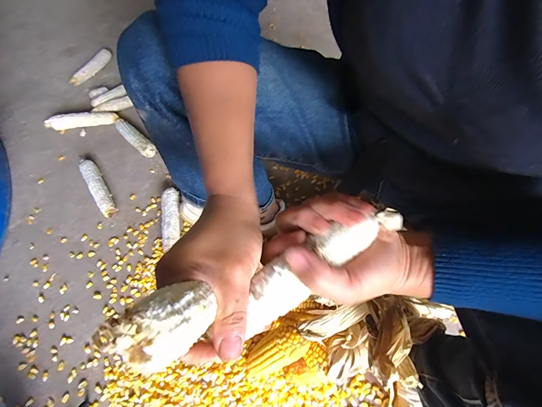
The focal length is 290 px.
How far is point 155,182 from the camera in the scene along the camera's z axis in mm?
754

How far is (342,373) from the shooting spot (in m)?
0.439

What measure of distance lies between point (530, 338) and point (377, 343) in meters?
0.144

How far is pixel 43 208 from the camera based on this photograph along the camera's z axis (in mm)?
705

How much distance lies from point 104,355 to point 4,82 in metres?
0.944

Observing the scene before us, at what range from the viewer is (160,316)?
0.145 m

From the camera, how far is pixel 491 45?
0.521 feet

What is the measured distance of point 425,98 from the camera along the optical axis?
205 mm

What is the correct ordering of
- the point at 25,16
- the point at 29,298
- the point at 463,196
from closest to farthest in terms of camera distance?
1. the point at 463,196
2. the point at 29,298
3. the point at 25,16

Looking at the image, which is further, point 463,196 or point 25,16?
point 25,16

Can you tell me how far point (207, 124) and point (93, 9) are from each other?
53.08 inches

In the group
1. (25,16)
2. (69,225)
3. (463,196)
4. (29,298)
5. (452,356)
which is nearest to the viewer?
(463,196)

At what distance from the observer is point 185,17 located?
0.782ft

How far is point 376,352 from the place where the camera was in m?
0.334

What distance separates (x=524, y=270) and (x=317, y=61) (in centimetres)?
33.0

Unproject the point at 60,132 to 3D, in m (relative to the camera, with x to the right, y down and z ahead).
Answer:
(-0.594, -0.201, 0.818)

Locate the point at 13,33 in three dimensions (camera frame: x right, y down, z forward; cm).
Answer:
(-94.1, -62.0, 106.2)

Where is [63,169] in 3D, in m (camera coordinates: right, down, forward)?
(-0.547, -0.090, 0.764)

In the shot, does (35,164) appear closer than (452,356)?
No

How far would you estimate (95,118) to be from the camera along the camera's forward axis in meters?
0.818

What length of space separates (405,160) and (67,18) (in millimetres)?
1385

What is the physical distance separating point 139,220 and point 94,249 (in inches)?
4.40

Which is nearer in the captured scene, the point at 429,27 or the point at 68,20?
the point at 429,27
